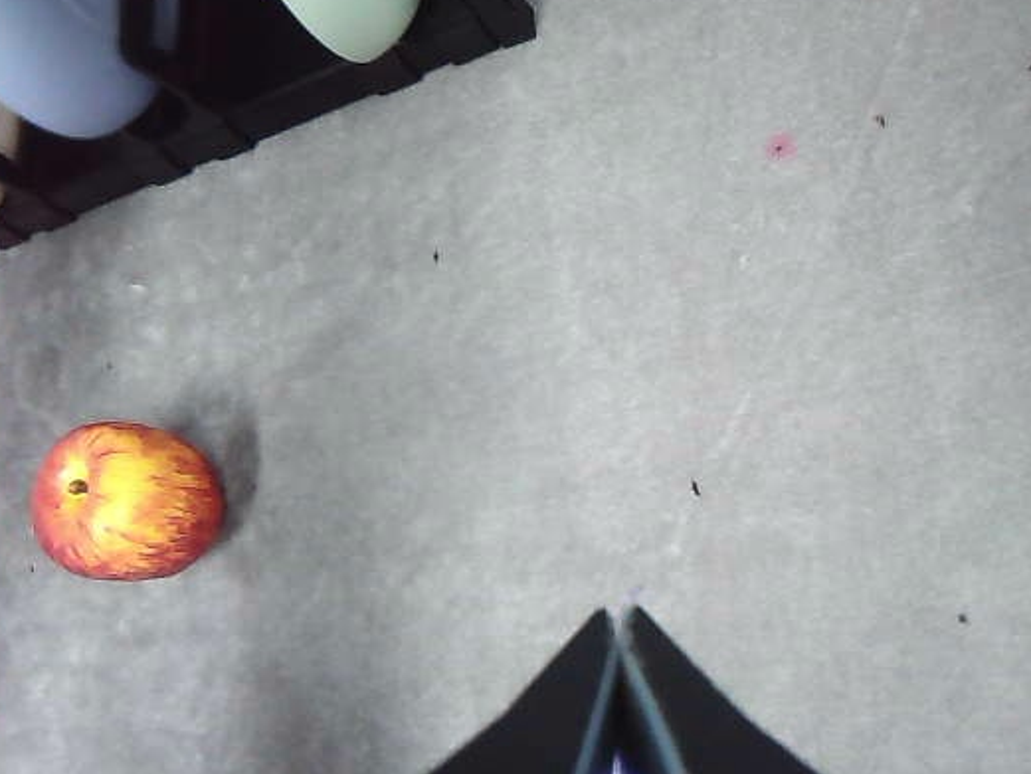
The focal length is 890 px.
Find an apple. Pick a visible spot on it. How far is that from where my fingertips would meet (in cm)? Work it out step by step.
Where the fingertips would meet: at (622, 630), depth: about 13.4 cm
Apple: at (127, 501), depth: about 38.3 cm
Ahead = object depth - fingertip depth = 38.3 - 13.4 = 24.9 cm
Right of the fingertips: about -21.2 cm
Down from the fingertips: about -0.7 cm
Total distance = sqrt(ahead^2 + right^2 + down^2) = sqrt(24.9^2 + (-21.2)^2 + (-0.7)^2) = 32.7 cm
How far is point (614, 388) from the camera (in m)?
0.35
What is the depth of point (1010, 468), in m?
0.29
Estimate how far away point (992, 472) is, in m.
0.29
